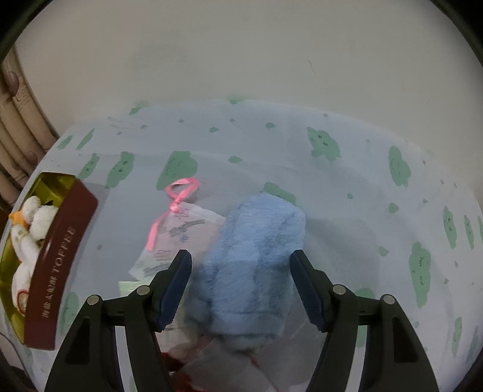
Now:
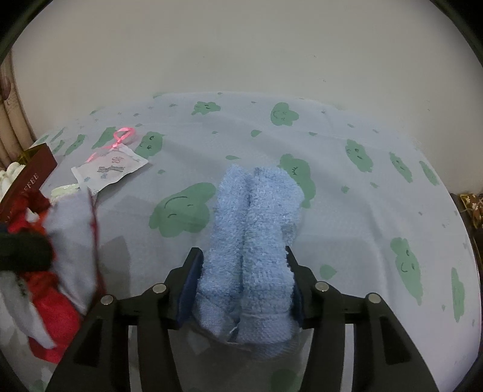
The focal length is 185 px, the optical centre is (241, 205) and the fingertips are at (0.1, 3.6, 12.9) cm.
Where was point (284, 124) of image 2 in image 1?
[402, 183]
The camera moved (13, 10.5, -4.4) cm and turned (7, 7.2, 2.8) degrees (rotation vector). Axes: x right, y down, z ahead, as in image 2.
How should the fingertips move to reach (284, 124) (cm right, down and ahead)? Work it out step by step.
In image 1: (402, 183)
Lens distortion: too large to triangulate
Depth: about 23.6 cm
Right of the camera: about 6.1 cm
Down from the camera: about -11.4 cm
Offset = (right, down, depth) - fingertips = (6.1, -11.4, 23.6) - (0.1, 3.6, 12.9) = (6.0, -15.0, 10.7) cm
Between the fingers? no
